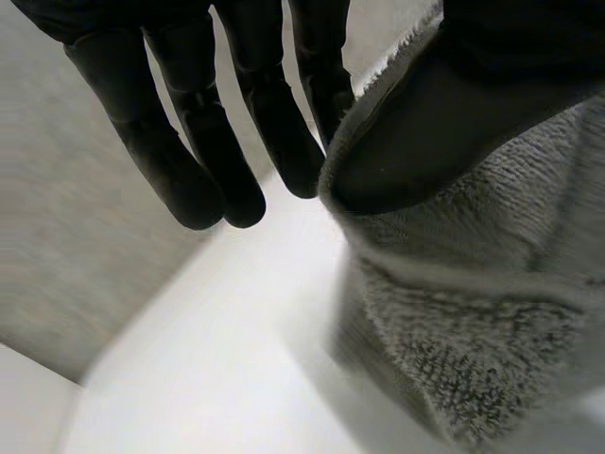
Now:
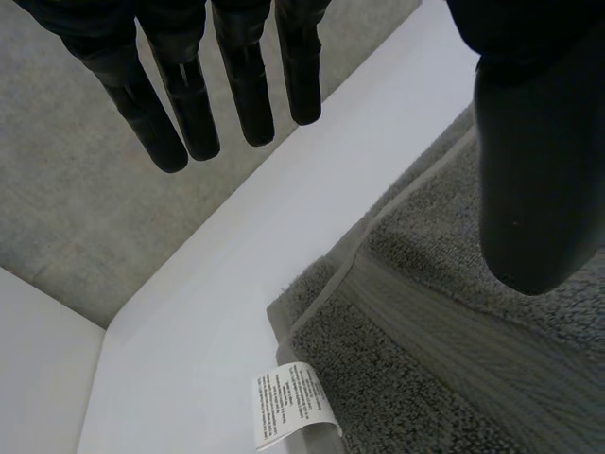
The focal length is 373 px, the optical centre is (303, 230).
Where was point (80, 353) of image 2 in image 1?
[50, 413]
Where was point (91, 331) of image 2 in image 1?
[61, 385]
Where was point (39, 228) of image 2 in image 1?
[12, 283]
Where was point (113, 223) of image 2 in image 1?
[89, 275]
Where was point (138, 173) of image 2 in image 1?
[115, 224]
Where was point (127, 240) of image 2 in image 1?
[103, 291]
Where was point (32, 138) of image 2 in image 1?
[7, 194]
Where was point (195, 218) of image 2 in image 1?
[173, 266]
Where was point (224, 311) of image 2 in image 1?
[194, 368]
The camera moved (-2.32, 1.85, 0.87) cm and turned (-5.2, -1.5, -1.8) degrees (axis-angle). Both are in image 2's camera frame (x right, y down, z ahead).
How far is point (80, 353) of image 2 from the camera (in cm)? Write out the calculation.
Same point in image 1: (50, 413)
Lens distortion: small
Corrected for the turn = (50, 413) rotated by (5.2, 1.5, 1.8) degrees = (68, 363)
Disparity in x = 68 - 80 = -12 px
Pixels from centre = 68 - 303 = -235 px
Depth = (focal length · move right - pixels from centre · move ahead) / disparity = (373 · (-2.32) - (-235) · 0.87) / (-12) = (-865.36 - (-204.45)) / (-12) = -660.91 / (-12) = 55.1 cm
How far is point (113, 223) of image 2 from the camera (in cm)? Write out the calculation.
Same point in image 1: (89, 275)
Lens distortion: small
Corrected for the turn = (89, 275) rotated by (5.2, 1.5, 1.8) degrees = (102, 234)
Disparity in x = 102 - 113 = -11 px
Pixels from centre = 102 - 303 = -201 px
Depth = (focal length · move right - pixels from centre · move ahead) / disparity = (373 · (-2.32) - (-201) · 0.87) / (-11) = (-865.36 - (-174.87)) / (-11) = -690.49 / (-11) = 62.8 cm
